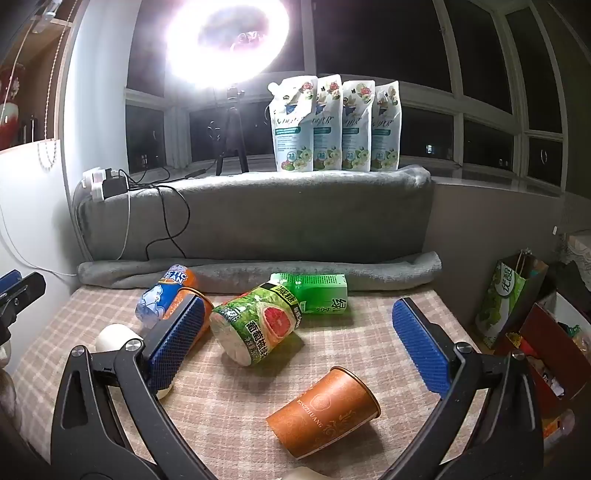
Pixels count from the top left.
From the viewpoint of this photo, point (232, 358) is twenty-five centimetres away.
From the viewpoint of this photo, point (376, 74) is ninety-three centimetres away.
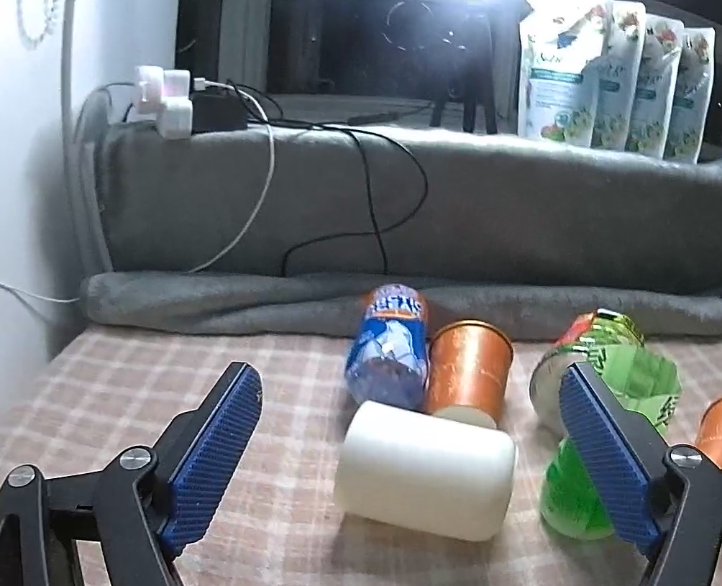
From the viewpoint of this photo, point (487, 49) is forty-five centimetres away.
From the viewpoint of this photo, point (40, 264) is forty-one centimetres away.
